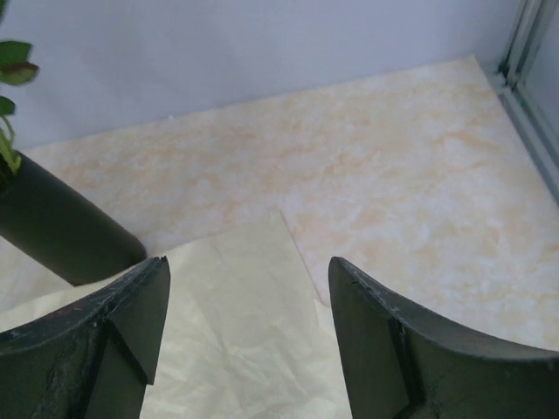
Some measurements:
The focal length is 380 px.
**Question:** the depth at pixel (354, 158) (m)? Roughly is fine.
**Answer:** The camera sees pixel (354, 158) at a depth of 0.53 meters.

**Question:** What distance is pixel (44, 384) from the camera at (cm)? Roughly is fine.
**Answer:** Pixel (44, 384) is at a depth of 6 centimeters.

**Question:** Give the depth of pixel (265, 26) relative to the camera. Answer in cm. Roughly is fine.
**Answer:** Measured from the camera, pixel (265, 26) is 55 centimeters away.

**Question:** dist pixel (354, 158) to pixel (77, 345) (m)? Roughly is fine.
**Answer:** The estimated distance from pixel (77, 345) to pixel (354, 158) is 0.49 meters.

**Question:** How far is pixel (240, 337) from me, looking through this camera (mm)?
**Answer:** The estimated depth of pixel (240, 337) from the camera is 423 millimeters.

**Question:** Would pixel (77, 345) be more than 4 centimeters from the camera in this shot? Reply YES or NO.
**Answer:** YES

